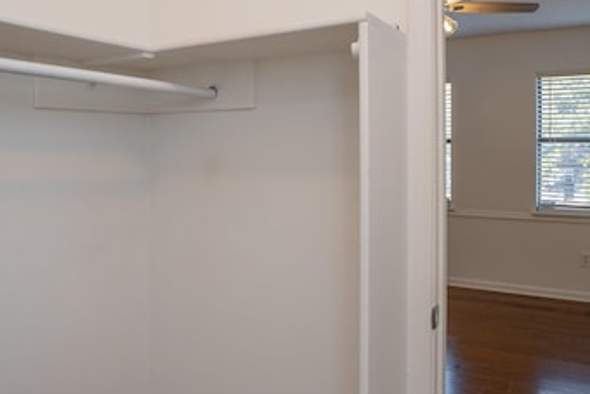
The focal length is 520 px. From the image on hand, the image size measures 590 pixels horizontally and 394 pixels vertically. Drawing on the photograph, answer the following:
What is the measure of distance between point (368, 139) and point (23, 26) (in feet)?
2.64

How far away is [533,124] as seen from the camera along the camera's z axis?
17.0 feet

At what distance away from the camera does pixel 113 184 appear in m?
1.67

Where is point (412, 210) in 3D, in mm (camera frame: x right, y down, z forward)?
(298, 34, 1360)

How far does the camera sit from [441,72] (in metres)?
1.37

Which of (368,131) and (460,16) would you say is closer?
(368,131)

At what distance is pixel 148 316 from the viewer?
182cm

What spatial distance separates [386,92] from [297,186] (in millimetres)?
450

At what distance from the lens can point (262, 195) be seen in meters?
1.60

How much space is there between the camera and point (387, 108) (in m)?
1.22

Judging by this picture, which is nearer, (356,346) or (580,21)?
(356,346)

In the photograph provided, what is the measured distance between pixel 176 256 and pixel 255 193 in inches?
15.3

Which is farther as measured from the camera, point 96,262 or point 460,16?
point 460,16

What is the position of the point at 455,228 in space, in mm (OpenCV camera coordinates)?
(1689, 323, 5642)

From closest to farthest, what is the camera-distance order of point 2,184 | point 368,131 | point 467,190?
1. point 368,131
2. point 2,184
3. point 467,190

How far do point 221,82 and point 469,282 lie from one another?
467cm

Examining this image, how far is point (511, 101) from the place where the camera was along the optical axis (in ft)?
17.2

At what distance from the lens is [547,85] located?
5.13 metres

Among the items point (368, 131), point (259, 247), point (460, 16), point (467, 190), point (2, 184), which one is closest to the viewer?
point (368, 131)

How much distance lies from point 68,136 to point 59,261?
0.37m

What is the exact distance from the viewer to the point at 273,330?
1.61m

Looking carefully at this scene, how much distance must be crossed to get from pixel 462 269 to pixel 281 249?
14.7 feet

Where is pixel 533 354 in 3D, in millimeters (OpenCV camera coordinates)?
(1680, 1113, 3826)
